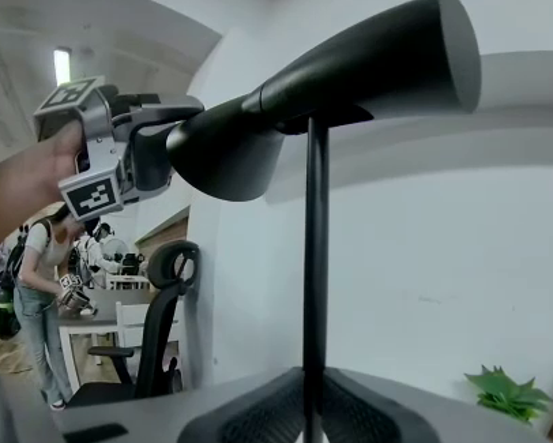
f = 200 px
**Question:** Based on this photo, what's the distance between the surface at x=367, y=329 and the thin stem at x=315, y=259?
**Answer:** 0.440 metres

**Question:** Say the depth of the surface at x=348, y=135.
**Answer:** 0.575 metres

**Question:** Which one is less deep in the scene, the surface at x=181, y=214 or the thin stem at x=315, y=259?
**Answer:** the thin stem at x=315, y=259

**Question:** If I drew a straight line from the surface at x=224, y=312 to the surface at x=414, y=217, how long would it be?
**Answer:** 0.636 metres

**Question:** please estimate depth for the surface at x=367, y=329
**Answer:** 0.416 metres

